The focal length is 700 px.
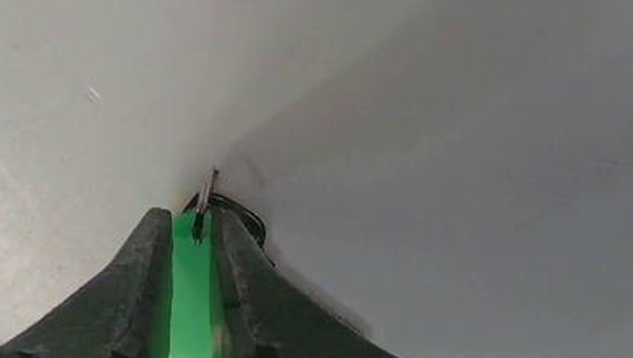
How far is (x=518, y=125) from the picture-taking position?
16.4 cm

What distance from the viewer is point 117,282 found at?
0.10 m

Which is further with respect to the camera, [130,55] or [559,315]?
[559,315]

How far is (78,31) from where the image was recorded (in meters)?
0.15

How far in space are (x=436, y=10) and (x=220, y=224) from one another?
0.07 metres

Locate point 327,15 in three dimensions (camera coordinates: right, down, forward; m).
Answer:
(0.002, -0.036, 0.155)

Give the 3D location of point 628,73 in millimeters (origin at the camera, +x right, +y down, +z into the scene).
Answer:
(67, -23, 164)

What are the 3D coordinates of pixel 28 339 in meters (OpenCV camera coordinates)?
(-0.034, 0.019, 0.079)

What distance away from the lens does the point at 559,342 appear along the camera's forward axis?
6.86 inches

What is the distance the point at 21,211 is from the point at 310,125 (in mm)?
70

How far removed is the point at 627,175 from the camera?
6.64 inches

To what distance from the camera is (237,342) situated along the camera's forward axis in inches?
3.29

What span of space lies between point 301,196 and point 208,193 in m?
0.02

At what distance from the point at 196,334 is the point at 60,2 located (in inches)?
3.26

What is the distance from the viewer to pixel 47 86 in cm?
15.0

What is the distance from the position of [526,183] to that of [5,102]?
120 mm

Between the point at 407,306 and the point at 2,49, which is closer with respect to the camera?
the point at 2,49

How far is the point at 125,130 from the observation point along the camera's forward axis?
15.4 centimetres

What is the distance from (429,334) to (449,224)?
26 millimetres

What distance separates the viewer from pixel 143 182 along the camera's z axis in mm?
157
